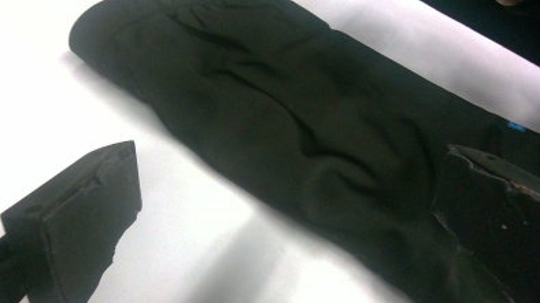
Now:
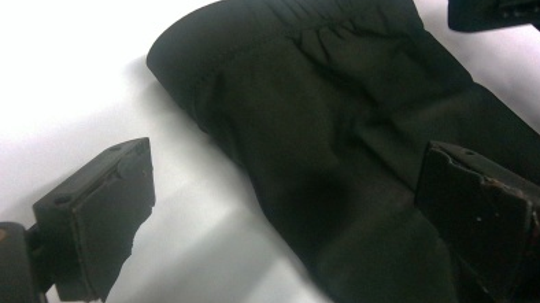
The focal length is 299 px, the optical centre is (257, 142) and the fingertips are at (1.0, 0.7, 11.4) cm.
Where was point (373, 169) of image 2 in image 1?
[241, 87]
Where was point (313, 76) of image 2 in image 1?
[187, 35]
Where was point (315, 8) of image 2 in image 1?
out of view
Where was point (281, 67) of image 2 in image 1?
[161, 32]
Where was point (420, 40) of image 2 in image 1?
[285, 7]
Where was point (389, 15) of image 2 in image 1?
out of view
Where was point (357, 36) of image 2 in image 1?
[227, 9]
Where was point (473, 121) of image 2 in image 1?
[333, 56]
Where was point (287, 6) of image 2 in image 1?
out of view
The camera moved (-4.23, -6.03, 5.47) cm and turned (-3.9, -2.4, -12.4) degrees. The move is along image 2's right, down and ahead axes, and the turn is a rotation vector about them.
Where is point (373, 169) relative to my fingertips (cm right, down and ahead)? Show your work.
In image 1: (241, 87)
Lens distortion: small
Without the rotation = (241, 87) rotated by (3.9, 2.4, 12.4) degrees = (268, 65)
Parallax in x = 268 - 373 = -105 px
Pixels from centre = 268 - 257 = 11 px
Depth = (focal length · move right - pixels from centre · move ahead) / parallax = (299 · (-4.23) - 11 · 5.47) / (-105) = (-1264.77 - 60.17) / (-105) = -1324.94 / (-105) = 12.6 cm
Right of the camera = (x - centre x) · depth / focal length = (373 - 257) · 12.6 / 299 = 4.9 cm
Down from the camera = (y - centre y) · depth / focal length = (169 - 142) · 12.6 / 299 = 1.1 cm
Offset = (right, down, depth) - fingertips = (4.9, 1.1, 12.6) - (1.0, 0.7, 11.4) = (3.9, 0.4, 1.2) cm
If I closed now, would that point be between the fingertips? maybe
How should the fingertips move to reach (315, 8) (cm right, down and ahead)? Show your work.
In image 1: out of view, so can't triangulate
Depth ≈ 16.3 cm
Right of the camera = (x - centre x) · depth / focal length = (315 - 257) · 16.3 / 299 = 3.2 cm
Down from the camera = (y - centre y) · depth / focal length = (8 - 142) · 16.3 / 299 = -7.3 cm
Offset = (right, down, depth) - fingertips = (3.2, -7.3, 16.3) - (1.0, 0.7, 11.4) = (2.2, -8.0, 4.9) cm
If I closed now, would that point be between the fingertips? no
